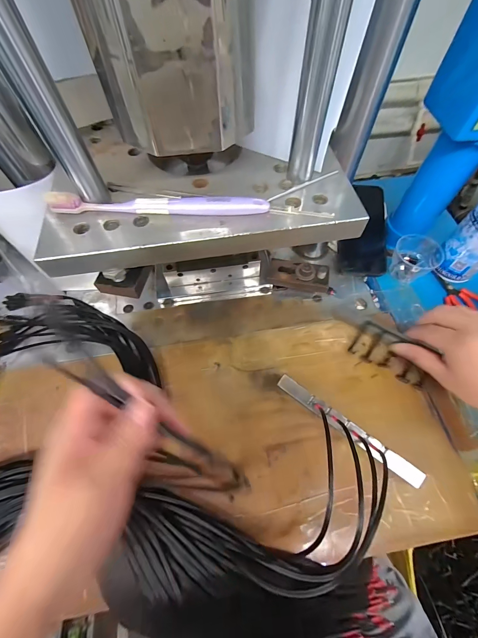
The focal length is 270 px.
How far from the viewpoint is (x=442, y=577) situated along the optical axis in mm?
524

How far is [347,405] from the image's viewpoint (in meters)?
0.347

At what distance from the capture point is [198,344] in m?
0.373

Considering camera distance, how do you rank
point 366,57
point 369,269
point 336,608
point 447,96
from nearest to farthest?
point 366,57, point 447,96, point 336,608, point 369,269

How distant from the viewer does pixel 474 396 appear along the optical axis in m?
0.286

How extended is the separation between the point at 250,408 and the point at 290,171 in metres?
0.265

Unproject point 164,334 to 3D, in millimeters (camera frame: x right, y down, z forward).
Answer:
(-103, 22, 376)

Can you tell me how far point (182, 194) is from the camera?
250 mm

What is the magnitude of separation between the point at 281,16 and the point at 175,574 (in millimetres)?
476

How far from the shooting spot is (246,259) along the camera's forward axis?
0.390 m

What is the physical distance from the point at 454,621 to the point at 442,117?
0.814m

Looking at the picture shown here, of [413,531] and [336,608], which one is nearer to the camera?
[413,531]

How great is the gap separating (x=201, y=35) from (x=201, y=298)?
294mm

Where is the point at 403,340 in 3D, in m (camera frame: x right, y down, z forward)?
(0.213, 0.028, 0.351)

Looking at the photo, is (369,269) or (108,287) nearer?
(108,287)

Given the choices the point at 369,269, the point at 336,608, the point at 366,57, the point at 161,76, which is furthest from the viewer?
the point at 369,269

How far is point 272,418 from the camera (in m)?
0.331

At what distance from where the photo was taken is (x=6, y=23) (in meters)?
0.213

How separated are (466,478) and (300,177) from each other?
0.370 metres

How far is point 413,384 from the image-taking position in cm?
34.8

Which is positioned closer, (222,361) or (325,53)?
(325,53)

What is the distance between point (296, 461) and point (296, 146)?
32.1 cm

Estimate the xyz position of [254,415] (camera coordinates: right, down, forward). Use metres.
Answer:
(0.020, 0.119, 0.334)
